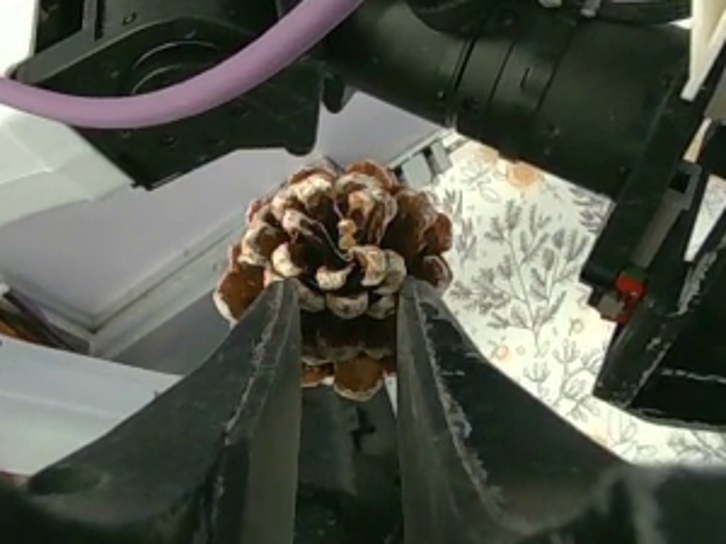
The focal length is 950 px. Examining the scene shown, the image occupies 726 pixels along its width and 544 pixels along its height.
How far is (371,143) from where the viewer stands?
80.6 centimetres

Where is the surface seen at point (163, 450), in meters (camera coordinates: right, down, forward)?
(-0.017, 0.015, 0.083)

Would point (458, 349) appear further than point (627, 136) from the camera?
No

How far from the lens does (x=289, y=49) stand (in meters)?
0.183

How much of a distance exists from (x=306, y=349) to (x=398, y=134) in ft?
2.166

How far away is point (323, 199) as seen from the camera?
6.08 inches

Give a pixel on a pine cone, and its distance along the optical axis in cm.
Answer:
(342, 228), 15.2 cm

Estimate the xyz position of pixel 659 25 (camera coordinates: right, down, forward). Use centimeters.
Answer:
(8.5, -7.1, 26.8)

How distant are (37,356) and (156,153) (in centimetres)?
20.9

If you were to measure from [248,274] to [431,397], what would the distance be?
6.8 centimetres

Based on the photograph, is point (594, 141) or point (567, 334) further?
point (567, 334)

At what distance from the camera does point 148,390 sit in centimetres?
48.5

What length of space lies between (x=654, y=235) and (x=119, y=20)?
16.4 centimetres

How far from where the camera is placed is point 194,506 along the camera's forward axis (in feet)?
0.222

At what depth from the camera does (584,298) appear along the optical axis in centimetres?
62.1

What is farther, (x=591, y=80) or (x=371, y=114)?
(x=371, y=114)

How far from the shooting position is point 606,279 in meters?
0.287

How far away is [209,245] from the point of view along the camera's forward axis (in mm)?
848
